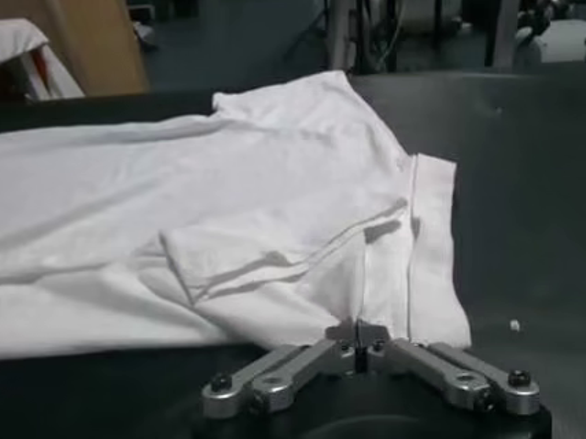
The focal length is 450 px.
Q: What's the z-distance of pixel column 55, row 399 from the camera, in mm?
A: 250 mm
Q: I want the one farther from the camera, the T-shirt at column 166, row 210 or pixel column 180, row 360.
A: the T-shirt at column 166, row 210
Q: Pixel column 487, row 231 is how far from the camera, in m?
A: 0.304 m
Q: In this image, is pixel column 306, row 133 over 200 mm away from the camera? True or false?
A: true
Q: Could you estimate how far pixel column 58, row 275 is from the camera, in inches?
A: 12.4 in
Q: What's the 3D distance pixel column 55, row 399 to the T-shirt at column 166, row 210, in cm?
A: 16.6 cm
